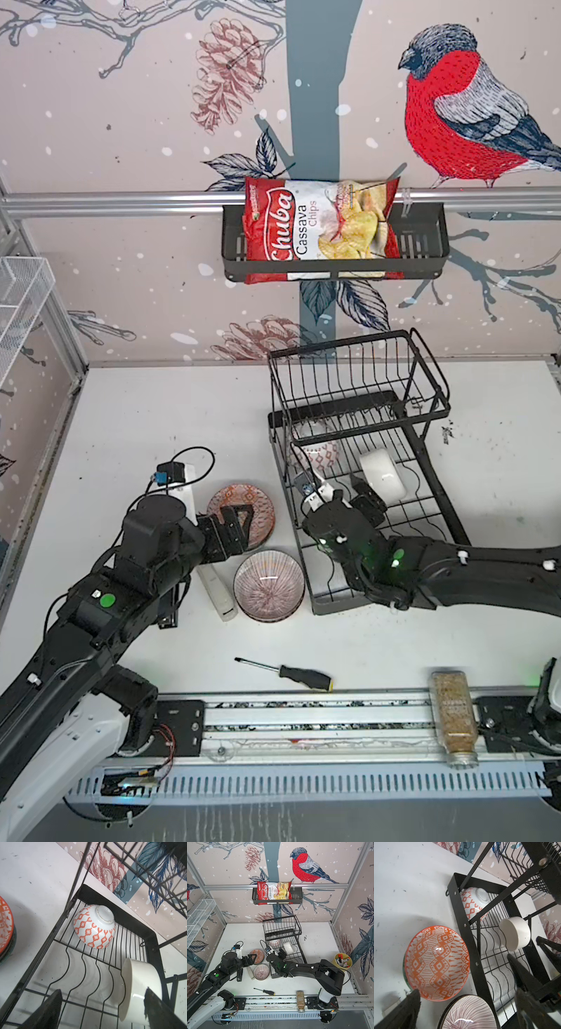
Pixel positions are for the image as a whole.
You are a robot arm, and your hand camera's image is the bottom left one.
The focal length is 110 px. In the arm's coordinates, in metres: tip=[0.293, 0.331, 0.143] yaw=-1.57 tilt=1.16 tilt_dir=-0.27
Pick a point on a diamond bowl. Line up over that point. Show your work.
Diamond bowl: pixel (94, 926)
Where the gripper would land: (63, 1004)
Offset right in the image ≈ 0.023 m
Offset up in the image ≈ 0.132 m
Image right, in the arm's axes = (cos(yaw), sin(yaw)) = (cos(-1.57), sin(-1.57)) = (0.001, -1.000)
Image up, in the arm's axes = (-sin(yaw), cos(yaw)) = (1.000, 0.001)
Move = offset right · image right + offset up · image up = 0.023 · (0.001, -1.000) + 0.132 · (1.000, 0.001) = (0.132, -0.023) m
Goal = tip + move = (0.293, 0.331) + (0.132, -0.023) = (0.425, 0.308) m
Length of the move = √(0.132² + (-0.023)²) = 0.134 m
Lined up before the move (within 0.02 m)? 0.134 ≥ 0.02, so no
